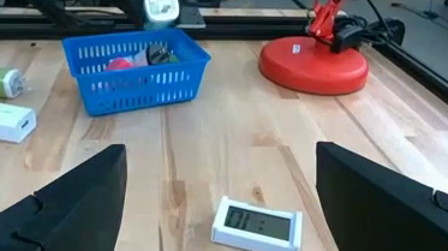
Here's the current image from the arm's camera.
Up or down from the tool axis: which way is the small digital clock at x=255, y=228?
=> Down
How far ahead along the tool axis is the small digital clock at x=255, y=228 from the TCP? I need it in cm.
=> About 13.4 centimeters
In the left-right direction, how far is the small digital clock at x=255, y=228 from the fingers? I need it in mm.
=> Right by 35 millimeters
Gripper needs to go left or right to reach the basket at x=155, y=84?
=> Left
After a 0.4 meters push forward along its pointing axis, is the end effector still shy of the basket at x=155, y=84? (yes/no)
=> No
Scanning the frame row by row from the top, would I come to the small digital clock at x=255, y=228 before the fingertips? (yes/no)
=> No
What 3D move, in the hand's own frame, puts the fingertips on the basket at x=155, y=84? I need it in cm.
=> Left by 5.1 centimeters; down by 8.2 centimeters; forward by 31.1 centimeters
